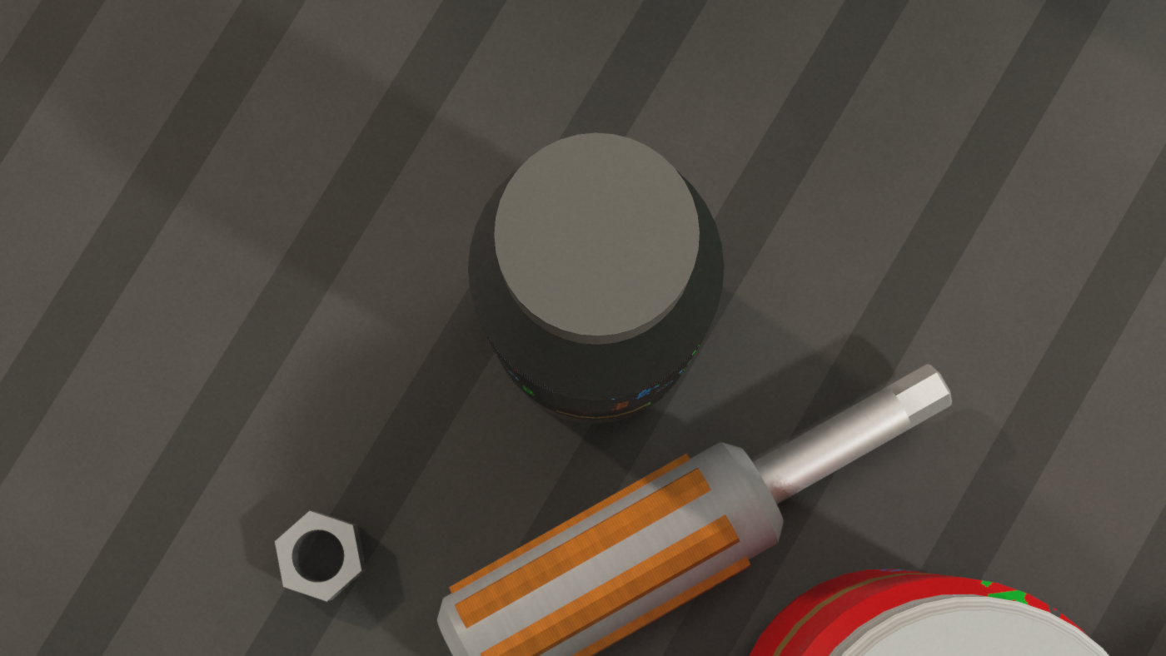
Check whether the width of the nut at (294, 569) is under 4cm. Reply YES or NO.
YES.

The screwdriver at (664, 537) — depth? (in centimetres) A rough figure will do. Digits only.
36

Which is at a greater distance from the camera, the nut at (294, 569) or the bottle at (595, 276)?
nut

